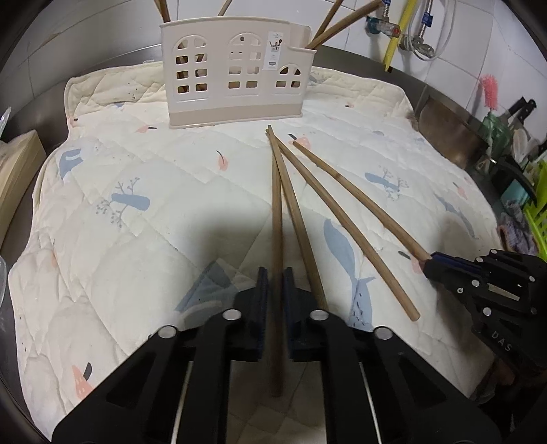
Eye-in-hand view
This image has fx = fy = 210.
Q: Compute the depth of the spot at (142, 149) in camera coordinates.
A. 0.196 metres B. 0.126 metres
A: A.
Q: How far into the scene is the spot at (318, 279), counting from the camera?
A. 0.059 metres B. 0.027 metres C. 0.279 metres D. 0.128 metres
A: D.
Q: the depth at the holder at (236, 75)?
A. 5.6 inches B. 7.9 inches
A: B.
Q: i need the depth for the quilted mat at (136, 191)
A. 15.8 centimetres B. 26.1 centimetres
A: A.
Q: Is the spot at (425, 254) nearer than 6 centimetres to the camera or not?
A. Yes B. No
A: B.
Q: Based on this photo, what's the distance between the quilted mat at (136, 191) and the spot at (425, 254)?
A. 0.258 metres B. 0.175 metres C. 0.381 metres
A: A.
